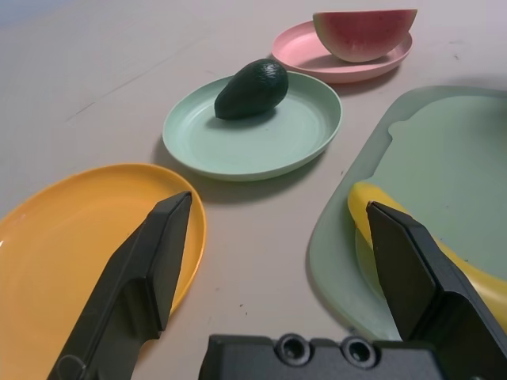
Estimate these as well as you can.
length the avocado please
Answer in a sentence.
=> Judging from the image, the avocado is about 8.7 centimetres long.
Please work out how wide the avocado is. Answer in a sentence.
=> The real-world width of the avocado is close to 5.3 centimetres.
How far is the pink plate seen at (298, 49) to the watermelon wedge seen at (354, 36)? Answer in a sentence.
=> Between the pink plate seen at (298, 49) and the watermelon wedge seen at (354, 36), the distance is 9.2 centimetres.
